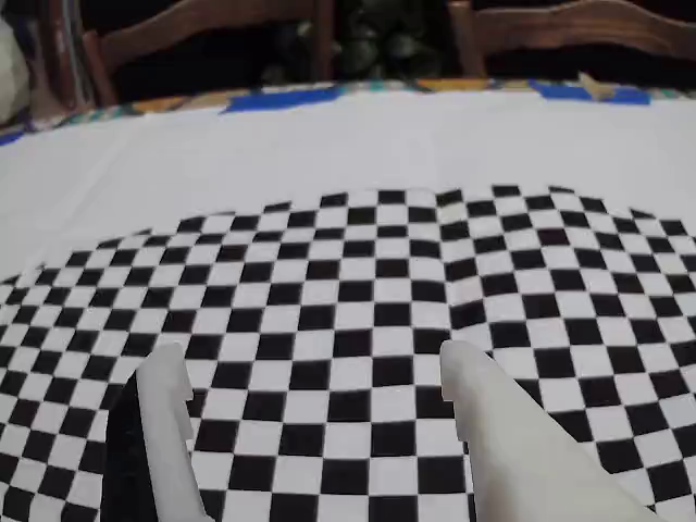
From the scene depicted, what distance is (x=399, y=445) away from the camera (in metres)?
0.247

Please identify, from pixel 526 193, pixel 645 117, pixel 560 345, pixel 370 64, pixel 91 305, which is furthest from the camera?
pixel 370 64

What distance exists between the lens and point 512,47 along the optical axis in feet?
2.137

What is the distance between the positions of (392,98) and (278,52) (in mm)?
558

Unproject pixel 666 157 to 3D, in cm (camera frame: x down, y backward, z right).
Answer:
(-8.7, -46.4, 24.0)

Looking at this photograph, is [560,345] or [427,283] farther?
[427,283]

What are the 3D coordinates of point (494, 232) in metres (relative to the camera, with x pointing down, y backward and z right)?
(-0.015, -0.375, 0.065)

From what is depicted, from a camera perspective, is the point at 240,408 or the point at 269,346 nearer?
the point at 240,408

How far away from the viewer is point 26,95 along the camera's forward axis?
3.807ft

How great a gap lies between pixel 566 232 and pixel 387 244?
11.4 centimetres

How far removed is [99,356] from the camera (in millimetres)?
295

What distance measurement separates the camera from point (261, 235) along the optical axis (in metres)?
0.388

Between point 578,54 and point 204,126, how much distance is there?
1.431 ft

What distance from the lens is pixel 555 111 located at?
54.0 cm

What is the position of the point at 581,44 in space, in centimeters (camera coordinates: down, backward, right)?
(-25.5, -64.2, 22.8)

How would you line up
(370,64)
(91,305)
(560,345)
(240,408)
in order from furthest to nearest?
(370,64) > (91,305) > (560,345) > (240,408)

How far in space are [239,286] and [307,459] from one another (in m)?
0.132

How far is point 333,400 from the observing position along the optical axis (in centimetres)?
27.0

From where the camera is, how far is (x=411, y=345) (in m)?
0.296

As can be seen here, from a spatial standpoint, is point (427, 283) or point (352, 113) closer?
point (427, 283)

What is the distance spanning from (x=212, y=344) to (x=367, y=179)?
7.33 inches

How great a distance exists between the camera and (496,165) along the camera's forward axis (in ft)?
1.469

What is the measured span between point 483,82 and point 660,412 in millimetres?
443
